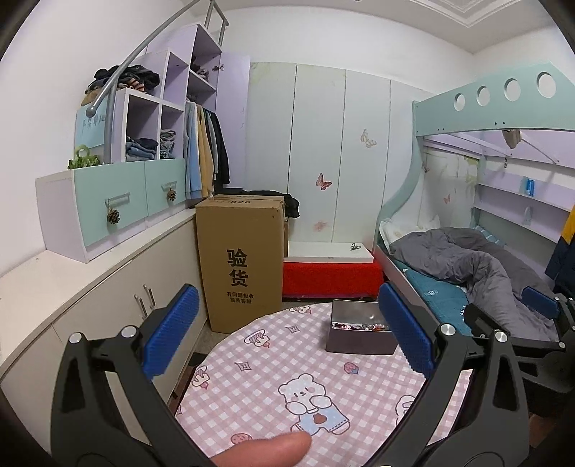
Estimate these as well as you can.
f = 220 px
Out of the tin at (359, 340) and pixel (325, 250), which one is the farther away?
Pixel (325, 250).

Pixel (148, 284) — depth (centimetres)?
67.7 cm.

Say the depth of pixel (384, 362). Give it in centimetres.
33.4 cm.

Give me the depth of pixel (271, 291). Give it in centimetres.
117.4 cm.

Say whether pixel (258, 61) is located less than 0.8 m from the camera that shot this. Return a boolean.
False

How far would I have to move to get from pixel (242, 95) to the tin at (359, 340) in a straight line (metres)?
1.670 m.

